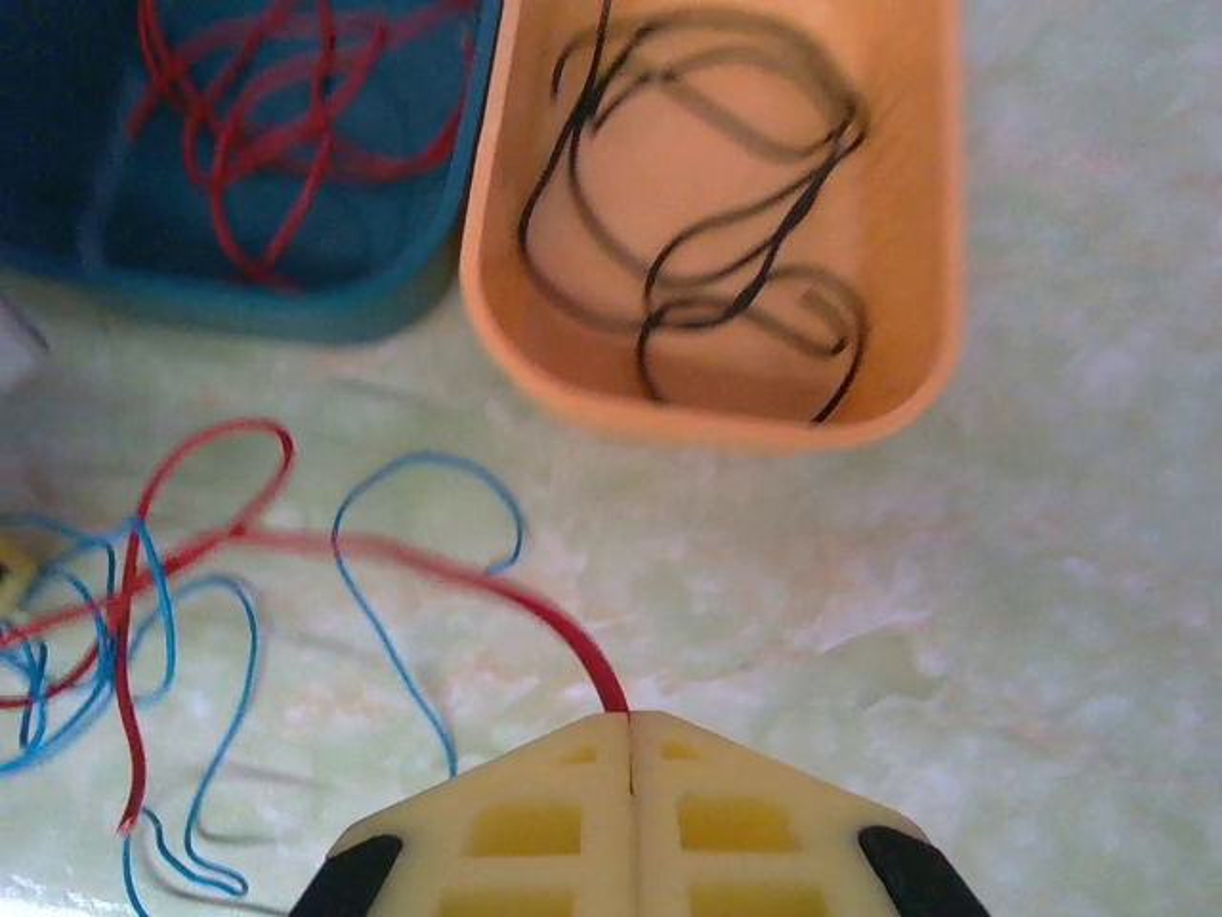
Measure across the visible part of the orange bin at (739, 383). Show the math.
Physical size ≈ 16.6 cm
Edges: (466, 226), (961, 226)
Size in the image = 961 − 466 = 495 px
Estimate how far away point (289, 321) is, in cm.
23.7
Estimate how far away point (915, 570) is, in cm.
29.1
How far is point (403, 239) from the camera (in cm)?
29.6
